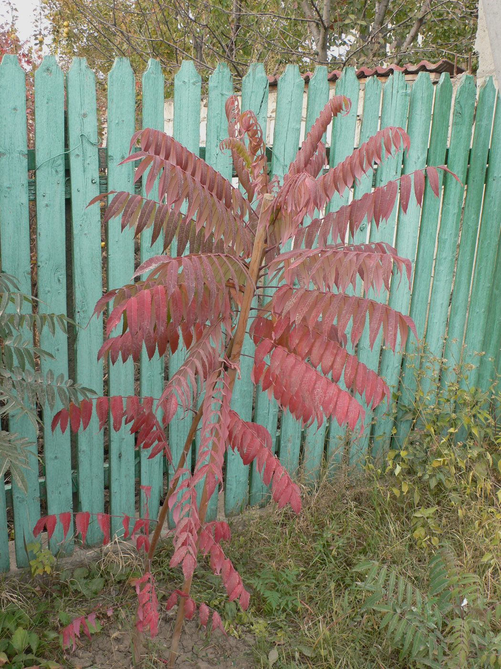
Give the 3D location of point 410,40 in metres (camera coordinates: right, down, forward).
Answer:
(2.78, -5.09, 8.87)

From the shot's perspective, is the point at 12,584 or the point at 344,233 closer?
the point at 344,233

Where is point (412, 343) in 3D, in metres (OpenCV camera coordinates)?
(1.10, 0.06, 3.48)

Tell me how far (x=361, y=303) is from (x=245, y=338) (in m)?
1.39

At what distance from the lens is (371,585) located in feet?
6.77

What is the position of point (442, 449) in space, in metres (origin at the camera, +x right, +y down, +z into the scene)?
(1.10, 0.66, 2.94)

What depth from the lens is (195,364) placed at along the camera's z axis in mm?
1612

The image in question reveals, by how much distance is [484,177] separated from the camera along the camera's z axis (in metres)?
3.49

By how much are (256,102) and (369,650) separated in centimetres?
268

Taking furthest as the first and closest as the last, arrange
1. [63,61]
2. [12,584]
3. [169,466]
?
[63,61], [169,466], [12,584]

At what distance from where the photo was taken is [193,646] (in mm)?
2273

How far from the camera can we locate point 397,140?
1.96 metres

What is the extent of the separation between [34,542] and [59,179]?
6.05 ft

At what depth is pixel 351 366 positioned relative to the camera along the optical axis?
182 cm

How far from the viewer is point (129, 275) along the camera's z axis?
2.64m

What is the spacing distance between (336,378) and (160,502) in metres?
1.75

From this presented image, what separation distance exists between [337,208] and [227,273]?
1458 mm

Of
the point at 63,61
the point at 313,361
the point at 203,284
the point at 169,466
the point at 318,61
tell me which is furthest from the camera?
the point at 63,61

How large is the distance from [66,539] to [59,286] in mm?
1350

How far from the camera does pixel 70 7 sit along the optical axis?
1002 cm

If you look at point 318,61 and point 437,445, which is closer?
point 437,445

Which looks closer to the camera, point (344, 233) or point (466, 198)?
point (344, 233)

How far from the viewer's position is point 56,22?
9.95 m
